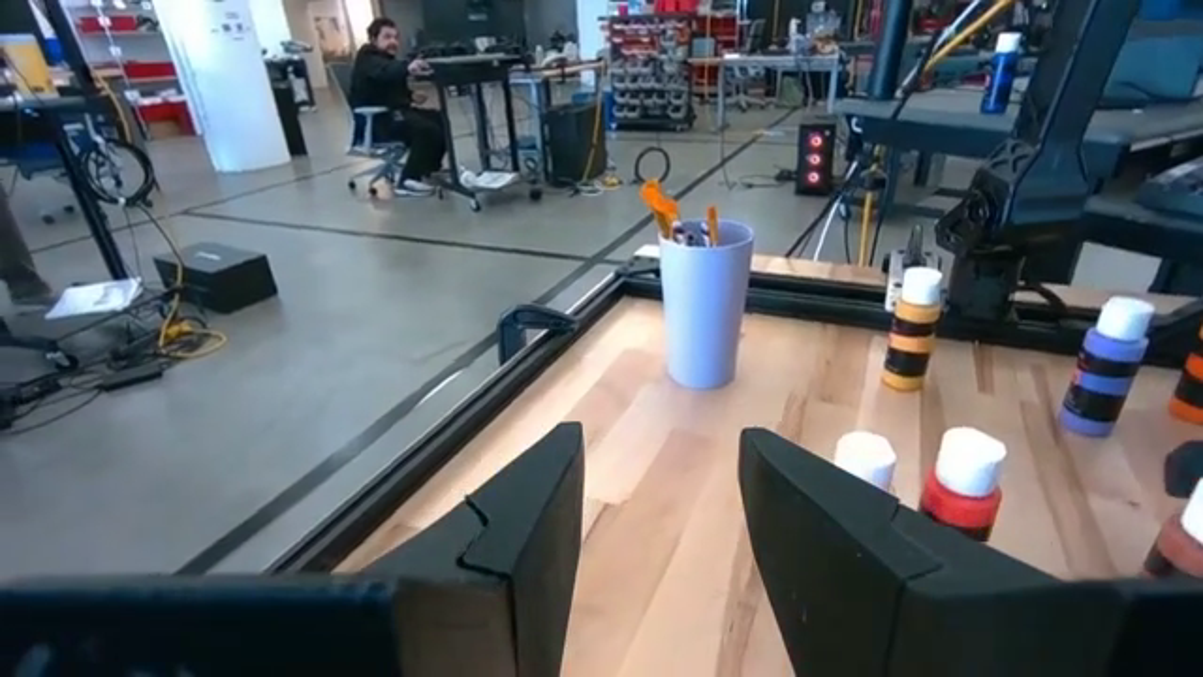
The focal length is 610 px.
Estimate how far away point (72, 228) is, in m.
3.75
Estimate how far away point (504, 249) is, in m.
3.43
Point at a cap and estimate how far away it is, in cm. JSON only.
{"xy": [970, 457], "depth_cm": 27.9}
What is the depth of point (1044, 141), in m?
0.48
